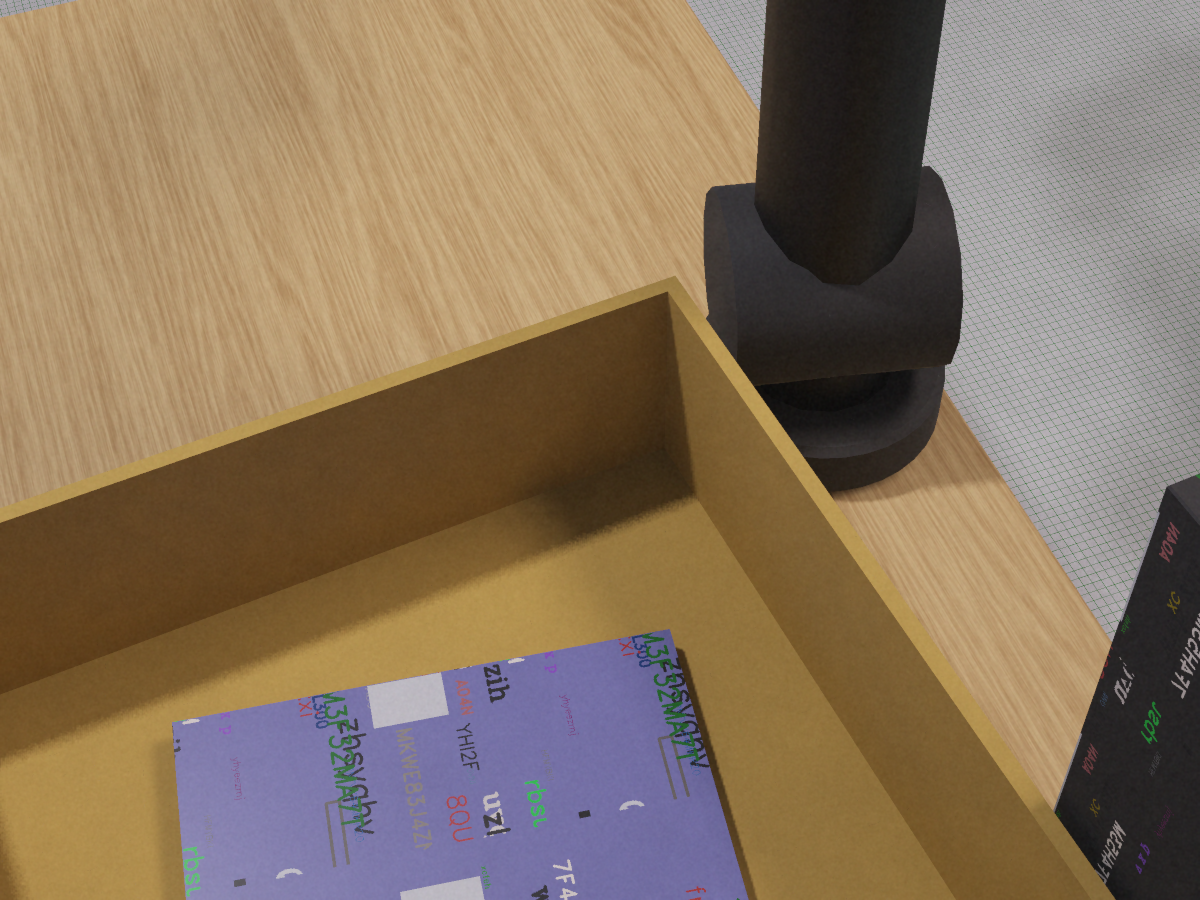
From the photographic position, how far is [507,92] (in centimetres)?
118.1

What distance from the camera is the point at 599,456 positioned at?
967mm

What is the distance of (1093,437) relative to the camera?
1780 mm

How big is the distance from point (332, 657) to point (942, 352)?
334mm

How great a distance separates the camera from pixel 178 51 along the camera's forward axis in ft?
3.975

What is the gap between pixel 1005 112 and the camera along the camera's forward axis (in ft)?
6.849

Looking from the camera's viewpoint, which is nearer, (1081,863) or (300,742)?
(1081,863)

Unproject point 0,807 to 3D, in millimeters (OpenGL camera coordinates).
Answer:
(-274, -164, -854)

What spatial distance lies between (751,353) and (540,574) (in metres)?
0.154

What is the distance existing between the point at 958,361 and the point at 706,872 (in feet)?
3.650

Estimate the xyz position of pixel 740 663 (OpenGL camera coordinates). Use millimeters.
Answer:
(68, -103, -899)

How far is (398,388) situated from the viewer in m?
0.862

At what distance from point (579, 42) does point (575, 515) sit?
392mm

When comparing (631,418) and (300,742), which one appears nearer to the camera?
(300,742)

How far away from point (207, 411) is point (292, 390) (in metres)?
0.047

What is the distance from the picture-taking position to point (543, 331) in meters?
0.881

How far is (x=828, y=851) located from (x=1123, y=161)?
4.522 feet

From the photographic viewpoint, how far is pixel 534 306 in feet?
3.474

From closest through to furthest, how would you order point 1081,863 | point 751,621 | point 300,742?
point 1081,863 → point 300,742 → point 751,621

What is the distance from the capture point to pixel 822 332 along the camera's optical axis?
89.8 cm

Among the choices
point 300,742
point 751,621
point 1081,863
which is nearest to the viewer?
point 1081,863

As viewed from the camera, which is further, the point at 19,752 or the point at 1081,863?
the point at 19,752

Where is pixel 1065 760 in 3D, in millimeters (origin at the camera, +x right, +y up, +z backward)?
(216, -144, -865)
